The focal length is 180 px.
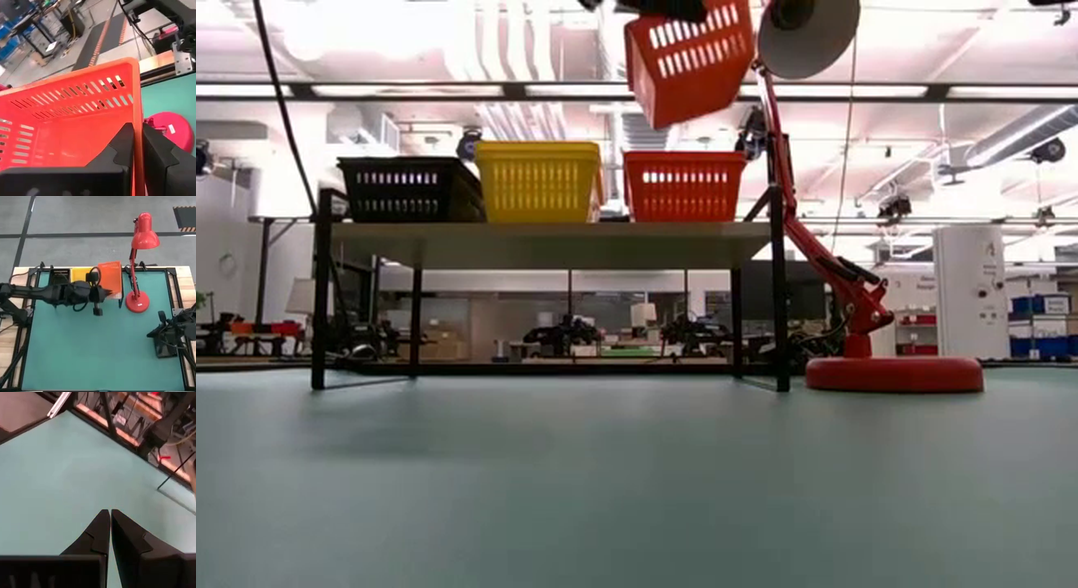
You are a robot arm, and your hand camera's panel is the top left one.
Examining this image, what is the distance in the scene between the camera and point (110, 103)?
161 millimetres

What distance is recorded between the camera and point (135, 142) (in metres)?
0.090

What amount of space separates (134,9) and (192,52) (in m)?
0.458

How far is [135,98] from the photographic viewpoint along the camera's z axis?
0.341 feet

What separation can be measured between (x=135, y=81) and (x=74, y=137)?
9.7 centimetres

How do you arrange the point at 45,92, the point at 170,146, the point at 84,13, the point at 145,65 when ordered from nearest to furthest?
the point at 170,146, the point at 45,92, the point at 145,65, the point at 84,13

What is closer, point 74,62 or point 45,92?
point 45,92

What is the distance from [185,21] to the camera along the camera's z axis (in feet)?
1.345

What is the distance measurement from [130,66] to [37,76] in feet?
12.912

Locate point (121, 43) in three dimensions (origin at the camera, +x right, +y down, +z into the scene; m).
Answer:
(0.367, -0.849, 2.753)

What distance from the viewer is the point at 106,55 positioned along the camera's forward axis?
9.131ft

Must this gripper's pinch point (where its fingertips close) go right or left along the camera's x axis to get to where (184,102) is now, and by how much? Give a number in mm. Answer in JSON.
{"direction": "right", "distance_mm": 204}

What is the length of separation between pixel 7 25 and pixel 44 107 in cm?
430.7

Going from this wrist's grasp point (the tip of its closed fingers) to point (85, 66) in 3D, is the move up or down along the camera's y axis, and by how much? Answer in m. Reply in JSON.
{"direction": "up", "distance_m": 0.539}

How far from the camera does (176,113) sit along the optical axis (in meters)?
0.438

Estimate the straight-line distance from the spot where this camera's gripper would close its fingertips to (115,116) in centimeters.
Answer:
6.1

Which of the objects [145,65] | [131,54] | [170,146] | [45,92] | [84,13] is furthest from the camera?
[84,13]

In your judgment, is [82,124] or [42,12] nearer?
[82,124]

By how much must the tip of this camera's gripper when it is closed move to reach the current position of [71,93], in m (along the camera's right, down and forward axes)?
(-0.047, -0.024, 0.053)

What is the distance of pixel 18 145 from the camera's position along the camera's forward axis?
19.2cm

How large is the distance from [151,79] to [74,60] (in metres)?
2.919

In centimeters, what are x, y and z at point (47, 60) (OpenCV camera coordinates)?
(-112.2, -83.4, 412.4)

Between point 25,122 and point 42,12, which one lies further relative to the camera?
point 42,12

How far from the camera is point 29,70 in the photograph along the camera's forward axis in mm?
4366

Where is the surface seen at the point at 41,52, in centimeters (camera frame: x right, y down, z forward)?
(-125.6, -102.9, 413.8)

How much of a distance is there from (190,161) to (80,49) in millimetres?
3651

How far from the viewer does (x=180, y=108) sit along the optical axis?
0.439 metres
